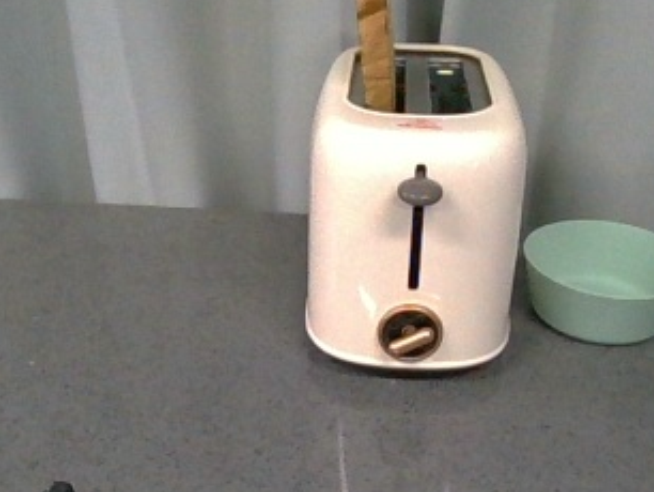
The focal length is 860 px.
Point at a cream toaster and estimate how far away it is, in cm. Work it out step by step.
Position in the image: (417, 187)
Opposite edges: (311, 204), (521, 211)
Size in the image = sqrt((521 - 311)^2 + (211 - 204)^2) = 210 px
Actual size ≈ 12.3 cm
Distance from the camera = focal length * actual size / size in the image = 860 * 12.3 / 210 = 50.4 cm
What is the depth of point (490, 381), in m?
0.556
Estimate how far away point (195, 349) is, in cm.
58.6
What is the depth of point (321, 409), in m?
0.529
